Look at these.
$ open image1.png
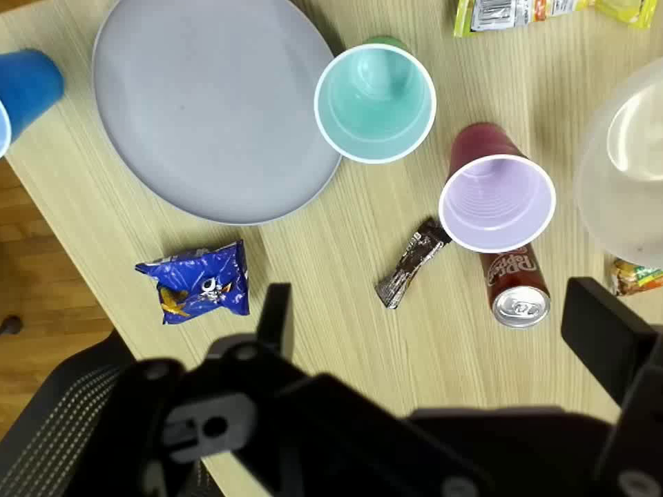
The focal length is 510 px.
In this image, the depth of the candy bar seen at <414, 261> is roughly 0.579 metres.
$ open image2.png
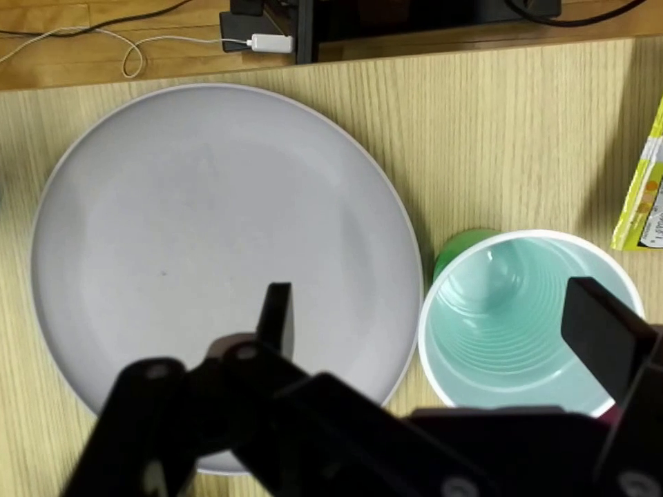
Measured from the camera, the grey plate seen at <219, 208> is 0.334 metres away.
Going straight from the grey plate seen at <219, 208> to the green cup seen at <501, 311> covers 0.195 metres.
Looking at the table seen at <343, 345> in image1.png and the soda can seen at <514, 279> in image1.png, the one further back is the table.
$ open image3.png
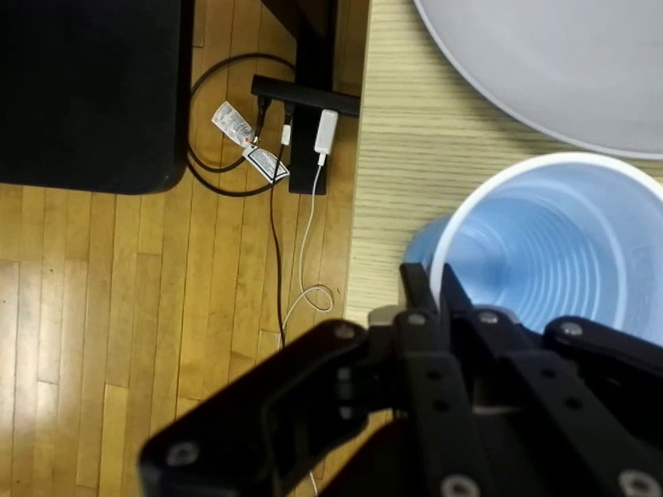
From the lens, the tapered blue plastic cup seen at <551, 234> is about 0.216 metres away.
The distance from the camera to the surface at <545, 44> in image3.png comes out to 0.253 metres.
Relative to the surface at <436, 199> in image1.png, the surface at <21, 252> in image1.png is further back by 1.245 metres.
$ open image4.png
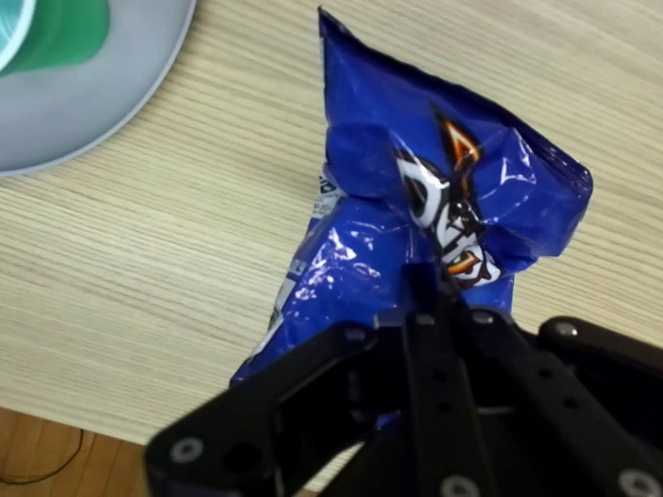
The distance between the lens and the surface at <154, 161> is 0.305 metres.
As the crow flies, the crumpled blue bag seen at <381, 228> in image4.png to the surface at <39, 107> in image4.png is 0.234 metres.
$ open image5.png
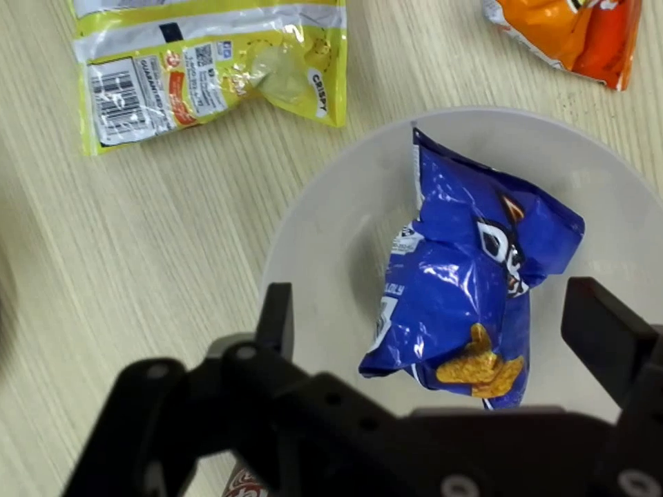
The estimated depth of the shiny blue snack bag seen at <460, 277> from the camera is 0.232 metres.
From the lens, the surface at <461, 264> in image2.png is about 0.323 metres away.
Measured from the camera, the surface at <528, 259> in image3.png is 0.241 metres away.
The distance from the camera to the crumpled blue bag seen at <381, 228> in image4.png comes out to 0.163 metres.
